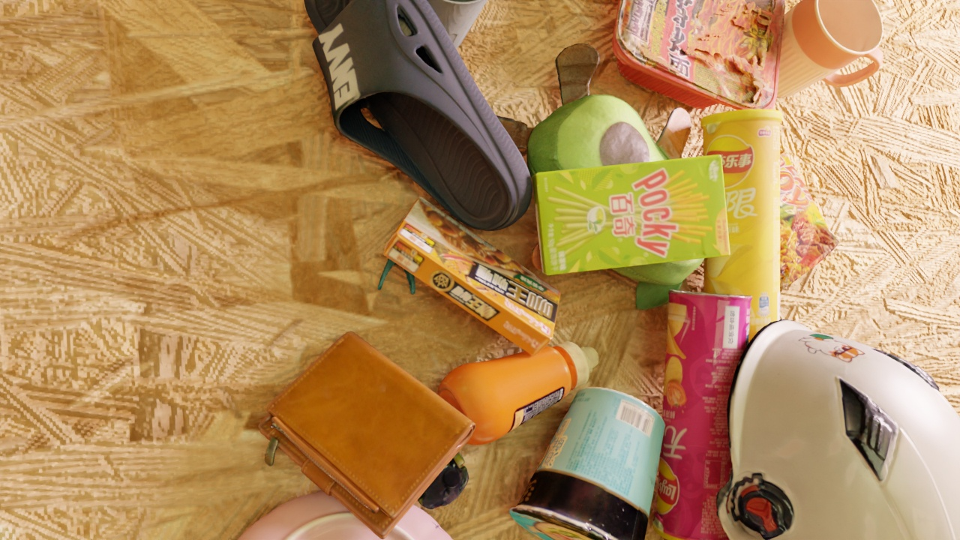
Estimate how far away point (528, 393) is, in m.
0.549
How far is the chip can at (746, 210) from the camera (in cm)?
64.5
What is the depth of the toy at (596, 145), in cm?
62.8
